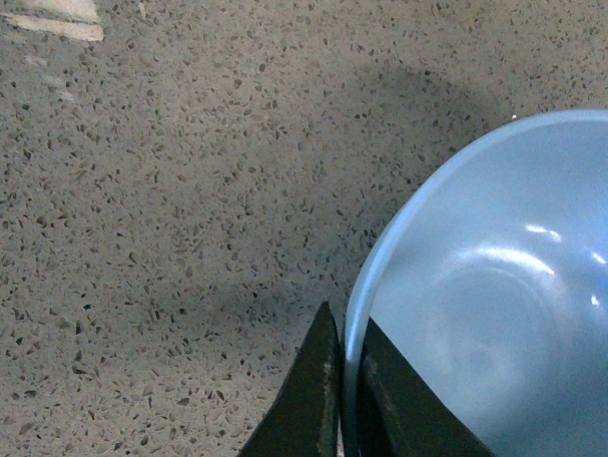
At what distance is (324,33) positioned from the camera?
0.149 m

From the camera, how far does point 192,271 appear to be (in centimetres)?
13.1

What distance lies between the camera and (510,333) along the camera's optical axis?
0.138 m

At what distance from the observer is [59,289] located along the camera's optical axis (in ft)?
0.393

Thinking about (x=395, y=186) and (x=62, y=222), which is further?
(x=395, y=186)

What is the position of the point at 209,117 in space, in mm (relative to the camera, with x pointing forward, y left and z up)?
(136, 32, 38)

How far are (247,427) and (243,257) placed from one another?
0.183 ft

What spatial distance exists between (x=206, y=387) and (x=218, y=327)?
0.020 m

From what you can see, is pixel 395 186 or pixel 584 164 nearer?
pixel 584 164

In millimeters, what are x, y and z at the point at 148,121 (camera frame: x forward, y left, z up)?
(130, 51, 35)

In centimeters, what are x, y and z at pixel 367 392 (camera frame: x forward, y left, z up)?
(7.2, -1.2, -3.0)

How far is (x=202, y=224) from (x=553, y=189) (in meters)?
0.112

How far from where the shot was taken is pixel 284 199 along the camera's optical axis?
14.3 cm

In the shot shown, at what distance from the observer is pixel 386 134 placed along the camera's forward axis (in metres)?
0.150

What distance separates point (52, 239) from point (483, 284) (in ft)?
0.460

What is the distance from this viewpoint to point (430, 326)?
0.426 ft

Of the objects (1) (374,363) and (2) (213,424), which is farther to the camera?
(2) (213,424)

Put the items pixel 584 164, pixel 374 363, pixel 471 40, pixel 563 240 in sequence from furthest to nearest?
pixel 471 40, pixel 563 240, pixel 584 164, pixel 374 363

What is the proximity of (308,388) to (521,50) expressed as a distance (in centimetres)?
16.7

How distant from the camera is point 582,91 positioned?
0.168 m

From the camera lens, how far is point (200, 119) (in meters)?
0.135

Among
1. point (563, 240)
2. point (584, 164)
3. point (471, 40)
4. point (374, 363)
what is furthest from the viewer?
point (471, 40)

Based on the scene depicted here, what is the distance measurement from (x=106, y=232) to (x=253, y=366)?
0.211 ft
